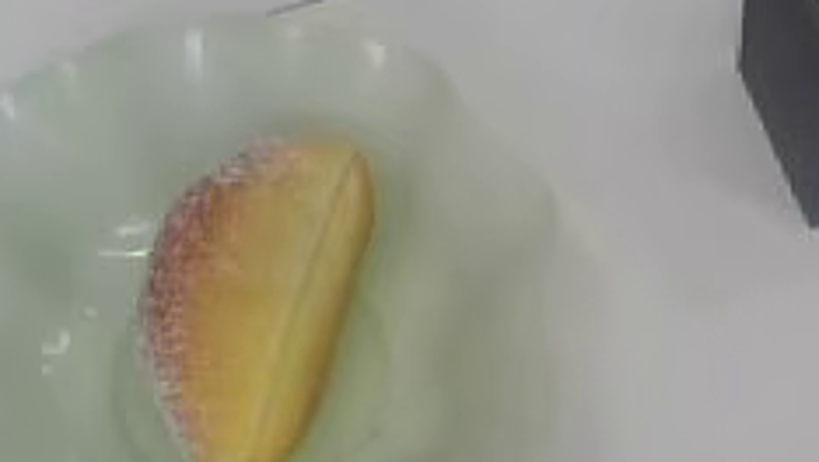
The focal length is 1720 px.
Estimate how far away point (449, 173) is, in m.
0.57
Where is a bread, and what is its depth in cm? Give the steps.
Position in the image: (260, 253)
Opposite edges: (150, 273), (337, 329)
Size in the image = √((337 − 150)² + (329 − 273)²) = 195 px
True size ≈ 6.0 cm
Distance from the camera = focal length × true size ÷ size in the image = 1720 × 6.0 ÷ 195 = 52.9 cm
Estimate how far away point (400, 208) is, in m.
0.58
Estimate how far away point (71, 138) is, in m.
0.57
